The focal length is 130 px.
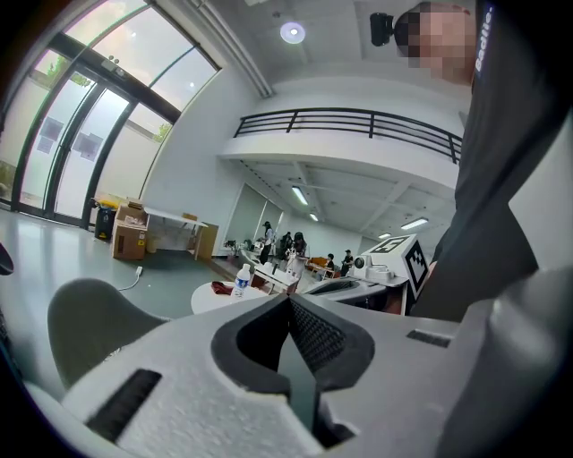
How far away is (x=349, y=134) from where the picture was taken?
179.7 cm

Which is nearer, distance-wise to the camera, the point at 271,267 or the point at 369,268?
the point at 369,268

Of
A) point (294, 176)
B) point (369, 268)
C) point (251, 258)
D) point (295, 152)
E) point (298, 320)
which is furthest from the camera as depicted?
point (251, 258)

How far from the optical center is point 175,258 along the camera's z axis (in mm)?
2014

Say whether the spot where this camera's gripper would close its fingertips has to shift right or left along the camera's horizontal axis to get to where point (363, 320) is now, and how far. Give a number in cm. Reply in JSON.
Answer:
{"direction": "right", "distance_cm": 3.5}

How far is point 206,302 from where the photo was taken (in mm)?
514

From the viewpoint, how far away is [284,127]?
2.308 m

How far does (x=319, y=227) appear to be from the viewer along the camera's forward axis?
5438 millimetres

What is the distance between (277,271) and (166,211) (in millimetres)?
2385

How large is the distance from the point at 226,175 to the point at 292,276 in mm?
2848

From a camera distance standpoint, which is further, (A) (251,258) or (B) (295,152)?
(A) (251,258)

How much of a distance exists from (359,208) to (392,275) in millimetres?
4247

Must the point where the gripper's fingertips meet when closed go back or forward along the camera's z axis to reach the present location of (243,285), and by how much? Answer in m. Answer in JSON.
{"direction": "forward", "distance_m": 0.479}

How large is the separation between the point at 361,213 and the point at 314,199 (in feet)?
5.286

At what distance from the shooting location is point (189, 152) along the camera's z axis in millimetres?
2145

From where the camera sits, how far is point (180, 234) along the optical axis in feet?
7.474

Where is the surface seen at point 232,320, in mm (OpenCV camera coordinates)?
(-30, 52, 64)

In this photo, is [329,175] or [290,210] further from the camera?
[290,210]

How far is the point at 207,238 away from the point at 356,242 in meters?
5.011

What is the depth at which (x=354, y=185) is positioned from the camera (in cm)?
263.1

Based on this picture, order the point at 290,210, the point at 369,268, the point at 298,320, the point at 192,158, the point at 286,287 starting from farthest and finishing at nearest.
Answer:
the point at 290,210, the point at 192,158, the point at 286,287, the point at 369,268, the point at 298,320

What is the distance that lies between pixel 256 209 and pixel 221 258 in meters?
1.960

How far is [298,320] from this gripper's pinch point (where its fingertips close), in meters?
0.026

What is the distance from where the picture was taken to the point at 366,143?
1529mm

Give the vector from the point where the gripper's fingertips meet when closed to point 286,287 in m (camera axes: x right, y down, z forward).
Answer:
(-0.005, 0.715, 1.559)

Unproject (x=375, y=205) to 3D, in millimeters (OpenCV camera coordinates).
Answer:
(2341, -614, 3168)

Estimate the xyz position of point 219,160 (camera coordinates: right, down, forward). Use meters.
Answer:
(-1.574, -1.605, 2.801)
